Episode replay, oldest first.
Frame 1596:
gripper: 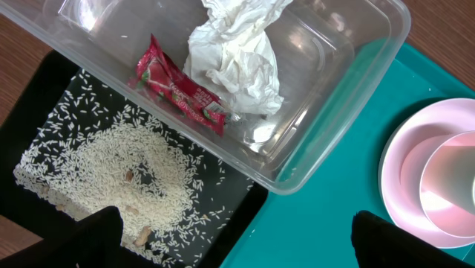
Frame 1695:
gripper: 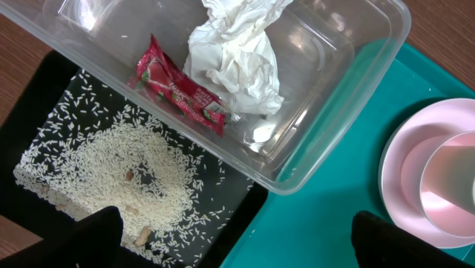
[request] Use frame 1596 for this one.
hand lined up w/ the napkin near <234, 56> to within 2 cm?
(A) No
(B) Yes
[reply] (A) No
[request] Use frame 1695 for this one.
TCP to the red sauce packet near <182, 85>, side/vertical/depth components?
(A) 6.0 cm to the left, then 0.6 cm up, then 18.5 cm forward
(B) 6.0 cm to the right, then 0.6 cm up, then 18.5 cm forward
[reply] (A) 6.0 cm to the left, then 0.6 cm up, then 18.5 cm forward
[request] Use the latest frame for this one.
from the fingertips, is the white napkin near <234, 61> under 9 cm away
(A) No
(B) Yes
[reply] (A) No
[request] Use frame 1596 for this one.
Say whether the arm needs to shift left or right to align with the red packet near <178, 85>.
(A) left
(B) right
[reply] (A) left
